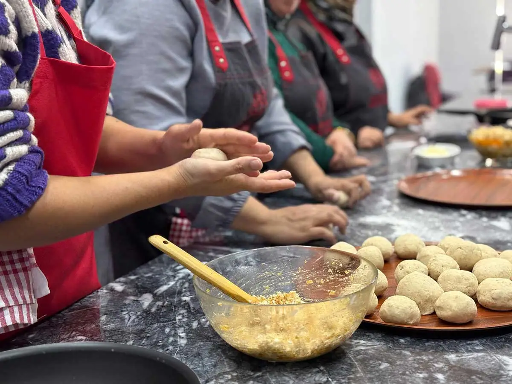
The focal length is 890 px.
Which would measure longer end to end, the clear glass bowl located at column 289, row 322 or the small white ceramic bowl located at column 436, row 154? The clear glass bowl.
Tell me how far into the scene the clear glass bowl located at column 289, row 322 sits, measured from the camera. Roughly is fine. 1.1 metres.
